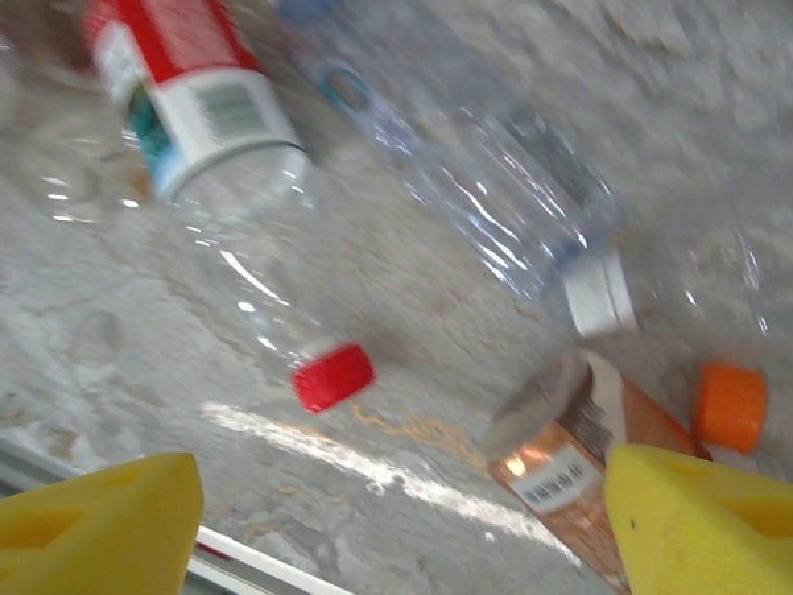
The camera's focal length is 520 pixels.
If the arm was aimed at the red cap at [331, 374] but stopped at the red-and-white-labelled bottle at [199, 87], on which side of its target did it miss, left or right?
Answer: Left.
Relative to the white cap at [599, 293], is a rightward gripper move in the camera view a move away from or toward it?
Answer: Toward.
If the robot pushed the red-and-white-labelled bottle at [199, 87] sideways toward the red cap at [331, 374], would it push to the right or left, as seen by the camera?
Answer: Right.
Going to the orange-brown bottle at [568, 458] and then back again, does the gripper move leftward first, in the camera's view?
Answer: No.
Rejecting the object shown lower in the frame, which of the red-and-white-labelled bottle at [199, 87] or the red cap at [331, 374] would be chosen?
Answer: The red-and-white-labelled bottle.
